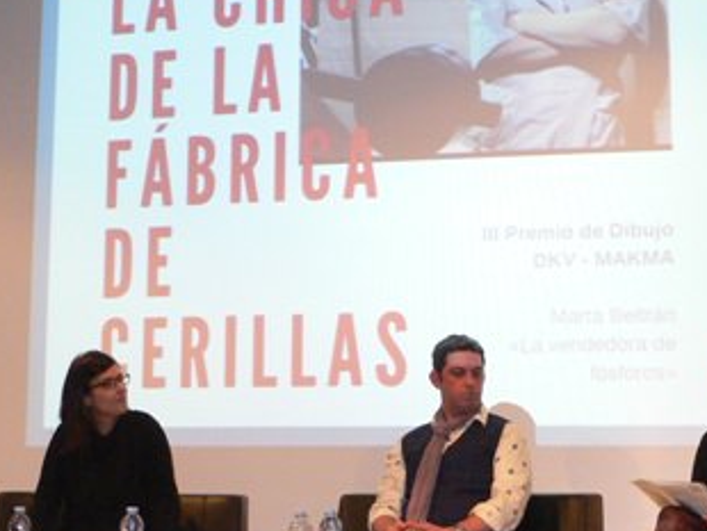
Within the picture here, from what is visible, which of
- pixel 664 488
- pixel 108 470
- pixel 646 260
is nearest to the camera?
pixel 664 488

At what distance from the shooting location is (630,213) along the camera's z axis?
5.09 metres

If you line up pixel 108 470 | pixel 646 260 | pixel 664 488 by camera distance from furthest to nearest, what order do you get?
pixel 646 260 > pixel 108 470 > pixel 664 488

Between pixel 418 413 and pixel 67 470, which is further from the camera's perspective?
pixel 418 413

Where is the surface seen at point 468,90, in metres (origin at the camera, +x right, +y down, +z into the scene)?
(0.38, -0.58, 5.29)

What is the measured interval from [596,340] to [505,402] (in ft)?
1.18

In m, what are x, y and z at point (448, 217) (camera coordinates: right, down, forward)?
(0.31, -0.16, 5.24)

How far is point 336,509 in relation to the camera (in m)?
5.24

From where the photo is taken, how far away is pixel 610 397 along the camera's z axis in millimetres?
5054

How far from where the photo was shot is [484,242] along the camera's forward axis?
5.20 m

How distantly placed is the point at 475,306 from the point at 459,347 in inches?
32.7

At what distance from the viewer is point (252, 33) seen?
5.54 m

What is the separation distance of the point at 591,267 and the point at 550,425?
52cm

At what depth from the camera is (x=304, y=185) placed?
17.7ft

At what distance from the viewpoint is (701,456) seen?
159 inches

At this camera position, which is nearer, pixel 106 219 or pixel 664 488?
pixel 664 488

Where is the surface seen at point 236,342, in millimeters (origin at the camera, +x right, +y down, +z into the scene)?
(-399, 264, 5377)

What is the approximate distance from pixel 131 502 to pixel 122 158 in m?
1.72

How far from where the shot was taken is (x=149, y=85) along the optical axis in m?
5.61

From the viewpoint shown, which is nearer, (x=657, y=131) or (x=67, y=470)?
(x=67, y=470)

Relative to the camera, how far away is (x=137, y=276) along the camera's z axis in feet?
18.1

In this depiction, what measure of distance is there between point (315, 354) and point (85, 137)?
1.19 meters

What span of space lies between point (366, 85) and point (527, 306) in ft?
3.11
